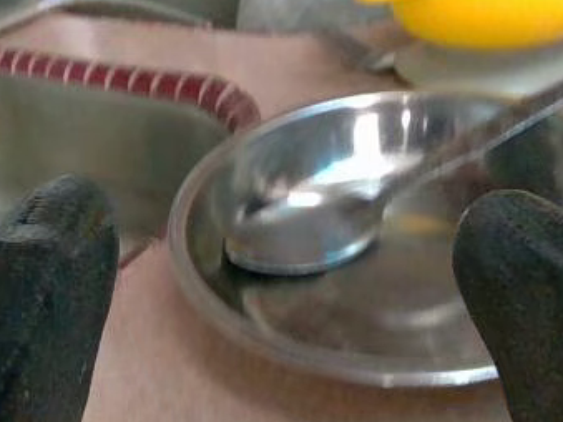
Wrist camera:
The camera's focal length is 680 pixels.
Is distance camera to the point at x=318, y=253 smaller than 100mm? No
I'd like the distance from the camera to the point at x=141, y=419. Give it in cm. Estimated at 19cm.
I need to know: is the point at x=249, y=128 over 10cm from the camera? Yes
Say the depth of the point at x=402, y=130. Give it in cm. Depth: 27cm.
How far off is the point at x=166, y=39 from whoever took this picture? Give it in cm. The depth is 45cm.
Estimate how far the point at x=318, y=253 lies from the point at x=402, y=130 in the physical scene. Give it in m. Around 0.07m, point to point.
